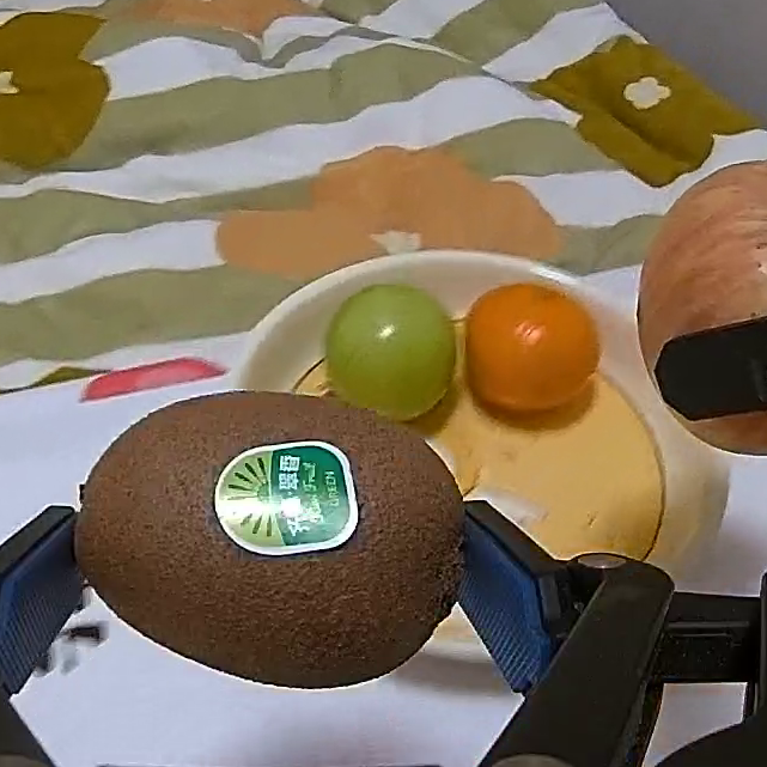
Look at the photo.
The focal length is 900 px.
Operator: If the red apple were exchanged with the kiwi, would the red apple have to travel leftward in the camera's view?
Robot: Yes.
Operator: From the camera's view, a person staring at the kiwi hears 'look at the red apple'. Which way do they turn, left or right?
Robot: Right.
Operator: Shove the small orange located at (530,334) away from the green fruit located at (390,339): does it go right or left in this picture?
Robot: Right.
Operator: If objects were handed over in order from the top of the image to the bottom, which of the kiwi or the green fruit located at (390,339) would be handed over first?
Robot: The green fruit.
Operator: Coming at the green fruit located at (390,339) from the side opposite the small orange located at (530,334): is that the left or right in the camera image?
Robot: Left.
Operator: Sorting items by how far they are from the camera, farthest first, does the small orange located at (530,334) come after the kiwi?
Robot: No.
